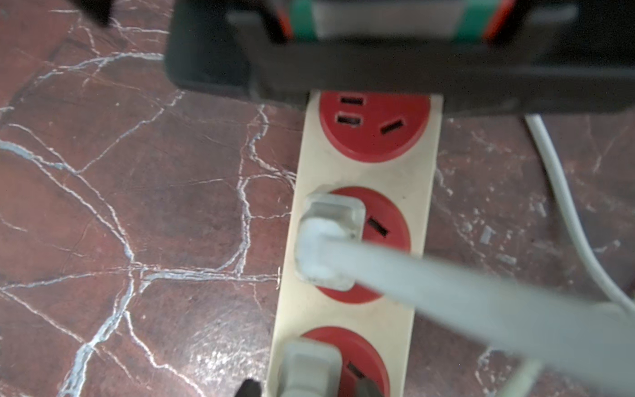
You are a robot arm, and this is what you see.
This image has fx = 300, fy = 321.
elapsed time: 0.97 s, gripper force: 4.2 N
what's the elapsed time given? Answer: 0.97 s
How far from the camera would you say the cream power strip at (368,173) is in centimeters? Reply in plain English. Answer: The cream power strip at (368,173) sits 10.3 cm from the camera.
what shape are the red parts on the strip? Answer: round, like circles
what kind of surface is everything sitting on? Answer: it's on a reddish-brown, marble-look surface with pale veins.
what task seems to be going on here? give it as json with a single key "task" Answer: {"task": "plugging in or unplugging a plug at a power strip"}
